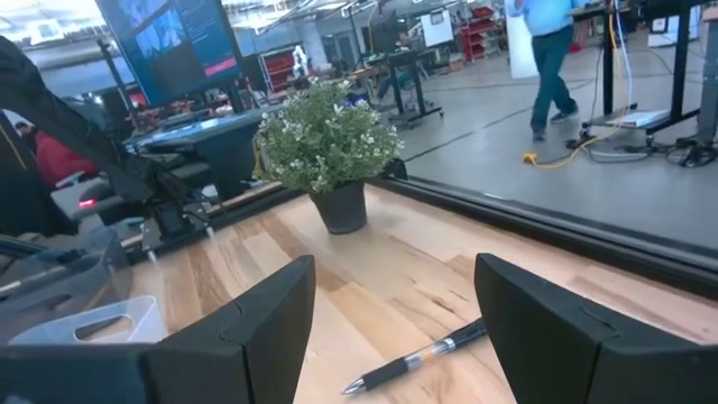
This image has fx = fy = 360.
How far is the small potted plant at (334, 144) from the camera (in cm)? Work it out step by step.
Actual size ≈ 15.1 cm
Opposite edges: (299, 189), (367, 103)
Apparent size = √((367 - 299)² + (189 - 103)²) = 110 px
Depth = focal length × actual size / apparent size = 360 × 15.1 / 110 = 49.4 cm
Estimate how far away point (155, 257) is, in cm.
65.4
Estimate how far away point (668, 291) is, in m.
0.300
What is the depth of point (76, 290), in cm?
45.6
